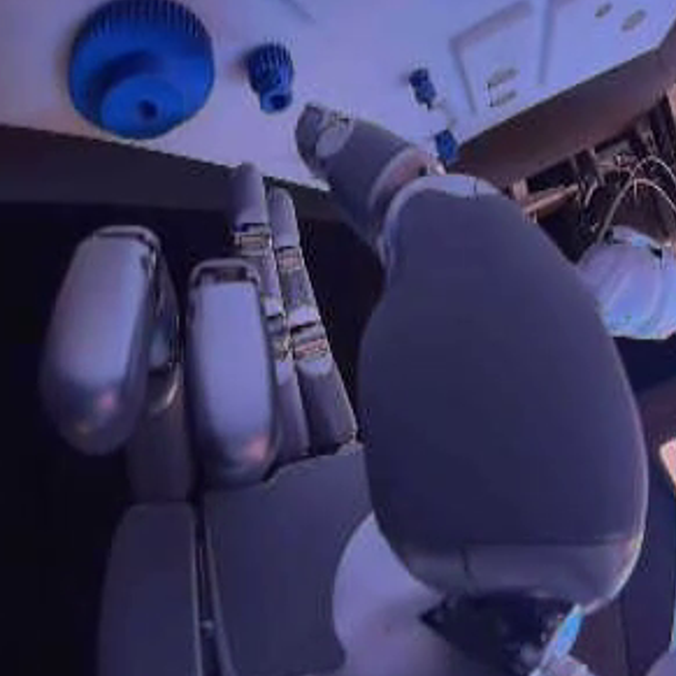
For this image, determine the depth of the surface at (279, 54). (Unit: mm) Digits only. 113
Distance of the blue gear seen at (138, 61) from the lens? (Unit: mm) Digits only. 79
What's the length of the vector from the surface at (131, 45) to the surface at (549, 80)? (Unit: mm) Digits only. 299
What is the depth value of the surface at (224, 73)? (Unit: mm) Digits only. 118
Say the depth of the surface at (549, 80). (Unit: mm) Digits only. 191
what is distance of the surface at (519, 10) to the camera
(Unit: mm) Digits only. 115
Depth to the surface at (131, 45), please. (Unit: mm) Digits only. 75
